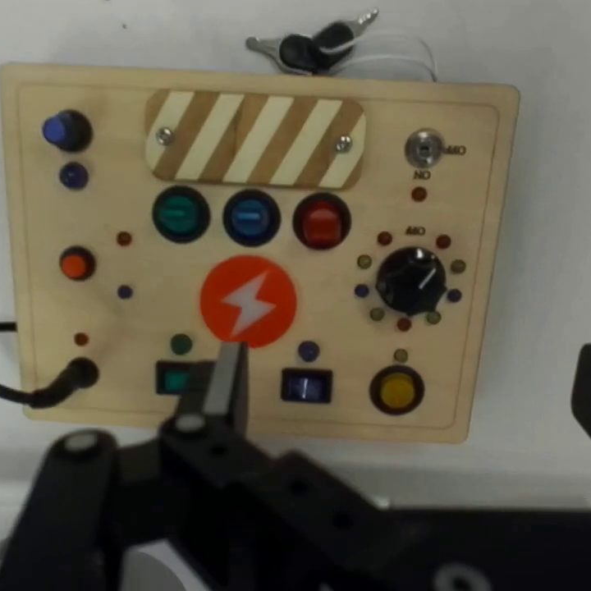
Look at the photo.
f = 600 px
Prompt: Tap the yellow button @ column 397, row 391 on its side farthest from the rectangular blue switch @ column 307, row 386. Does it scoot right or left as the camera sees it?
Response: left

Prompt: Swinging the camera left or right: which one points it more at the black rotary knob @ column 412, row 281?
Response: right

Prompt: Sweeping your eyes across from the left edge, would the black rotary knob @ column 412, row 281 be seen after or before the midpoint?
Response: after

Prompt: If a plate must go to the left of both the yellow button @ column 397, row 391 and the rectangular blue switch @ column 307, row 386 in the image, which one must it go beside, the rectangular blue switch @ column 307, row 386 or the yellow button @ column 397, row 391?
Response: the rectangular blue switch

